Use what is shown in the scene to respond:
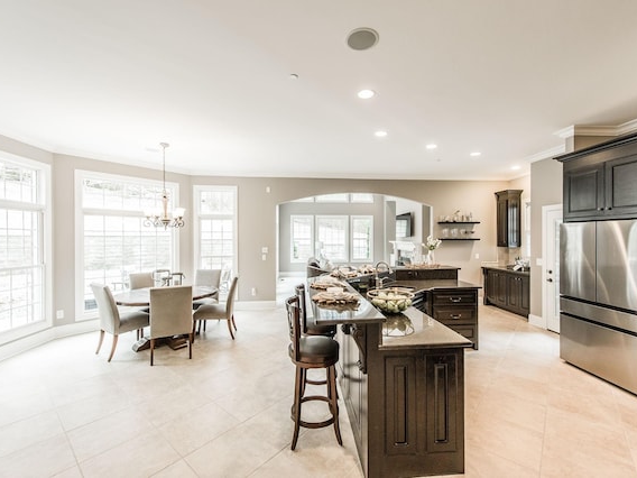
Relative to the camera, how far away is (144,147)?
472cm

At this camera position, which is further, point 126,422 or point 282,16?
point 126,422

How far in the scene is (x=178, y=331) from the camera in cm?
391

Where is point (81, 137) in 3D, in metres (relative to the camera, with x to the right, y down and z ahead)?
(-3.27, -1.40, 4.28)

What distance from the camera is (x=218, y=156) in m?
5.18

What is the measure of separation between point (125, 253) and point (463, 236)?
684 centimetres

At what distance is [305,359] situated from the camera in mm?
2231

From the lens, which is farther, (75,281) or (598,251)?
(75,281)

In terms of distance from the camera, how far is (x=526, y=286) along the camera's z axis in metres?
5.42

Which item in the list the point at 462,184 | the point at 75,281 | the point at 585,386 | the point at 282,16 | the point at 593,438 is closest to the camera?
the point at 282,16

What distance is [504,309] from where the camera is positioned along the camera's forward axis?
6.13 m

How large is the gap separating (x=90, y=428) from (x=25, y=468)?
444 millimetres

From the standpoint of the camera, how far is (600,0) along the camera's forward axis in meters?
1.68

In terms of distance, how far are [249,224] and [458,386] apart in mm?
5245

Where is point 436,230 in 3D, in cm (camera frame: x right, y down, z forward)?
(266, -19, 676)

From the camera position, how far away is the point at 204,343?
4459 mm

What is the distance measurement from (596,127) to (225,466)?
5219 millimetres

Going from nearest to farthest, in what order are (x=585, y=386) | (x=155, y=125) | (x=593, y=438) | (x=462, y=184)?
(x=593, y=438), (x=585, y=386), (x=155, y=125), (x=462, y=184)

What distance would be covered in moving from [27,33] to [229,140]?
7.73 feet

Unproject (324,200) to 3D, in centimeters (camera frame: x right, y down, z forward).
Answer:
(24, -146, 1151)

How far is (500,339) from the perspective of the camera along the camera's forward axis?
4467mm

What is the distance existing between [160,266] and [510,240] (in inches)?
282

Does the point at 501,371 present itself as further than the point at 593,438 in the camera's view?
Yes
